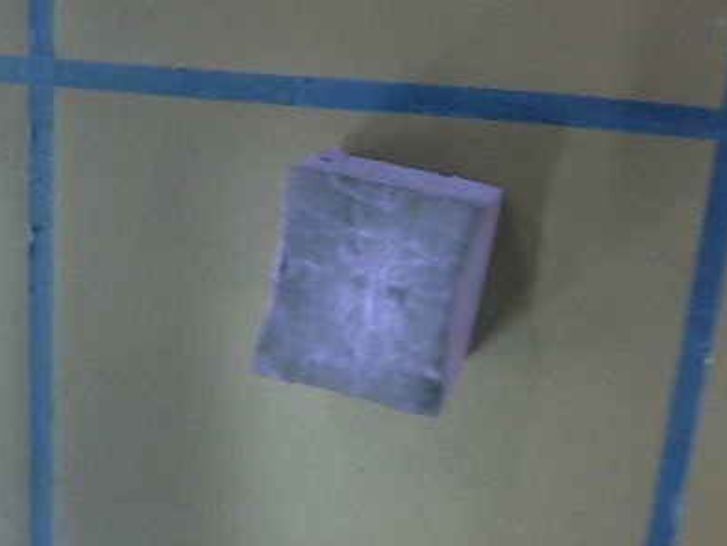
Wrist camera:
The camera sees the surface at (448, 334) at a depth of 233mm.
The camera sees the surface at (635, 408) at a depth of 283mm.
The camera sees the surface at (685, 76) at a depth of 260mm.
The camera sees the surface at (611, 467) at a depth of 289mm.
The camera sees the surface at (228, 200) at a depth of 304mm.
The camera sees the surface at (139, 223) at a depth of 314mm.
